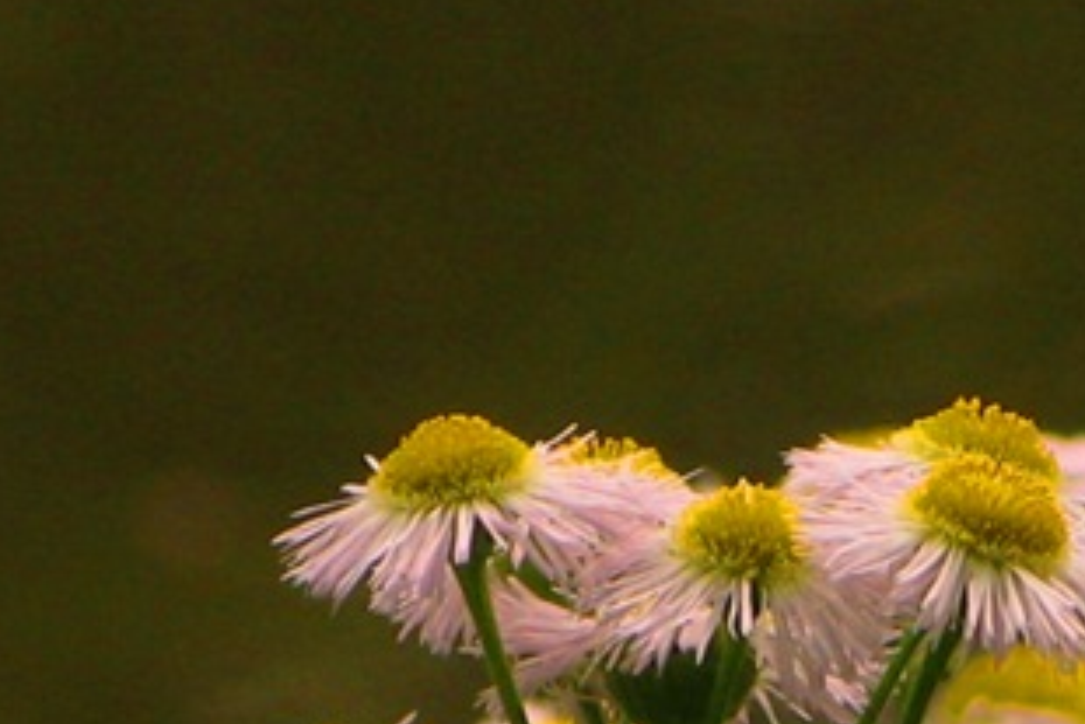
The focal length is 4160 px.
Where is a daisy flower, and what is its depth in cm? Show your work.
Position in the image: (460, 519)
Opposite edges: (285, 571), (663, 477)
Apparent size = √((663 − 285)² + (571 − 477)²) = 390 px
True size ≈ 1.6 cm
Depth = focal length × true size / apparent size = 4160 × 1.6 / 390 = 17.1 cm
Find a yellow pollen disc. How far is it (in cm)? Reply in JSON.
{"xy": [1041, 687], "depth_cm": 23.3}
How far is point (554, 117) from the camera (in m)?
0.29
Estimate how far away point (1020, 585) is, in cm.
17.0
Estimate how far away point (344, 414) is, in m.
0.28
